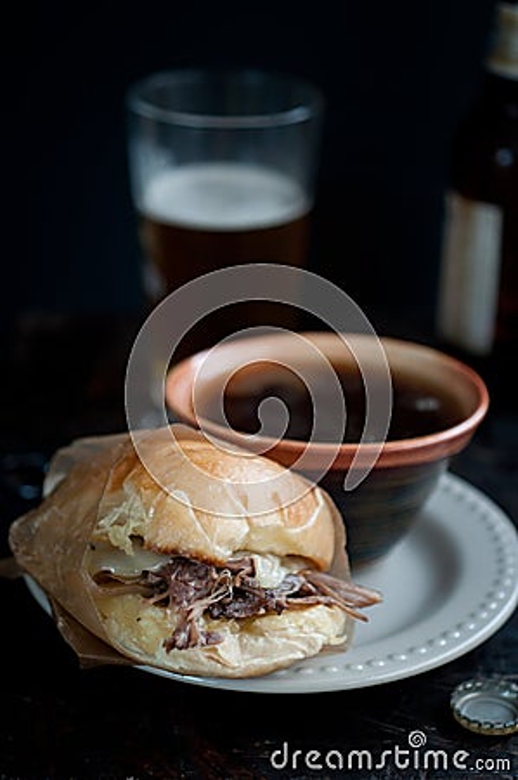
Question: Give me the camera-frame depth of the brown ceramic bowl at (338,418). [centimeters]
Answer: approximately 75.4 cm

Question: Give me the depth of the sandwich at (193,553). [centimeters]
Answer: approximately 66.7 cm

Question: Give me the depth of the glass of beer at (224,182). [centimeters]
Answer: approximately 92.8 cm

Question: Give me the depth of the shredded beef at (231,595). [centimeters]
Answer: approximately 67.5 cm

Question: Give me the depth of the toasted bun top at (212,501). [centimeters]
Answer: approximately 67.8 cm

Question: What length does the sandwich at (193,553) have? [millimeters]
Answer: approximately 119 mm

